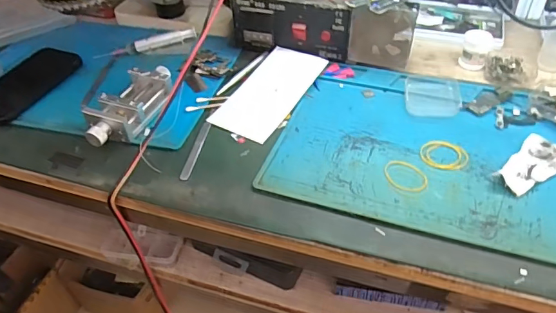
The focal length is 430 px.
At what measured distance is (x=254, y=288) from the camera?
529 millimetres

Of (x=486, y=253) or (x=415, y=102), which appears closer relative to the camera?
(x=486, y=253)

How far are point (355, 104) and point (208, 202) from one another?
22.2 centimetres

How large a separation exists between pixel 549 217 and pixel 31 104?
0.608 meters

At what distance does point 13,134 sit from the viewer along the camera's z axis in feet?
1.713

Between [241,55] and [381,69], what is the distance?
194 millimetres

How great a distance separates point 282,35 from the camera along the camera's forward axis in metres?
0.587

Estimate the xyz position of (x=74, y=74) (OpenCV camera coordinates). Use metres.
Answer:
(-0.276, -0.111, 0.602)

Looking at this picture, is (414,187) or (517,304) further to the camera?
(414,187)

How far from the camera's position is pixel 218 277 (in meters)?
0.538

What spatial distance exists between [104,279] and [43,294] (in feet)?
0.478

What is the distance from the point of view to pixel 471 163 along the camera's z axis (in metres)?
0.447

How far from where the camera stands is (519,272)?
357 mm

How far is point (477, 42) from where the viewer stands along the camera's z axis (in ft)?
1.864

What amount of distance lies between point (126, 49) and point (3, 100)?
0.550 ft

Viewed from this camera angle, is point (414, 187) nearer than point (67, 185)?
Yes

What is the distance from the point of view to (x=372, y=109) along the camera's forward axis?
525 mm

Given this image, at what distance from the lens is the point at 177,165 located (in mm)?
472

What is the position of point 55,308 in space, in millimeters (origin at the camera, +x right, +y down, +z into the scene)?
(-532, 363, 1055)

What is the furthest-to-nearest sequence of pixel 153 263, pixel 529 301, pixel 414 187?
pixel 153 263, pixel 414 187, pixel 529 301

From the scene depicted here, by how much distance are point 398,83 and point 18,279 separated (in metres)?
0.990

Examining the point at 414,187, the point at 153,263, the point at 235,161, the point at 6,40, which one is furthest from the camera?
the point at 6,40

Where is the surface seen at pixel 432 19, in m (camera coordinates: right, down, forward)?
(0.242, -0.214, 0.675)
